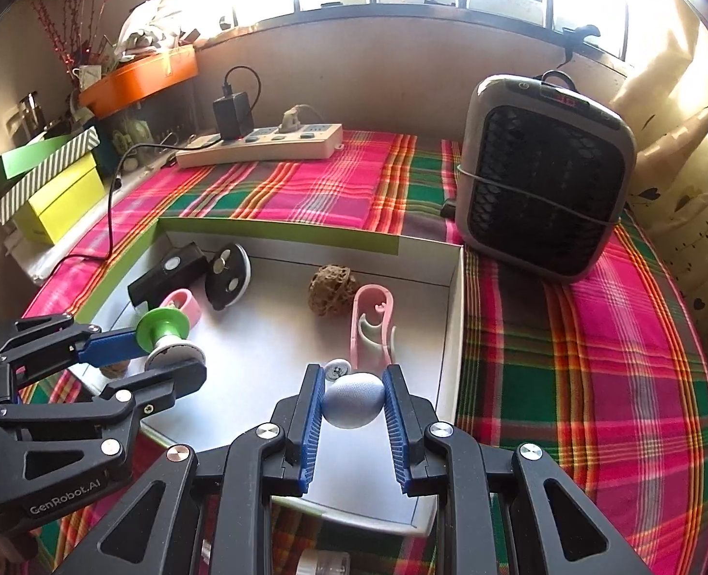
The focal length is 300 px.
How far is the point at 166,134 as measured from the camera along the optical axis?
1.501 ft

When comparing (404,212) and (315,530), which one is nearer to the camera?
(315,530)

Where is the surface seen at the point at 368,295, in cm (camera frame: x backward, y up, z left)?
(-16.4, -0.5, -0.8)

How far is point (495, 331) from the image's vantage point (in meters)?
0.166

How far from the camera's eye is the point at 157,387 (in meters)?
0.104

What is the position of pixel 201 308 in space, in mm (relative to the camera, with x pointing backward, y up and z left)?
(-184, -14, 103)

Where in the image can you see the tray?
[453, 312]

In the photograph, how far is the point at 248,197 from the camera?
283 mm

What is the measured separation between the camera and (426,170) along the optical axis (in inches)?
12.34

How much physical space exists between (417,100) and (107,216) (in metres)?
0.501

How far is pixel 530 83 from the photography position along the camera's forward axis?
12.1 cm

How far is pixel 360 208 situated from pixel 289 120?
0.202 metres

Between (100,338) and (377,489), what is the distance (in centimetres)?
15.5

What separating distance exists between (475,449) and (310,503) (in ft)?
0.271

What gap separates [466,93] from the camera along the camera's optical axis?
36.6cm

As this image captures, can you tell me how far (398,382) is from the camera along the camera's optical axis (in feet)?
0.339

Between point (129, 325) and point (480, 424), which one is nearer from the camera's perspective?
point (480, 424)

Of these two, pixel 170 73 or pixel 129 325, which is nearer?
pixel 129 325
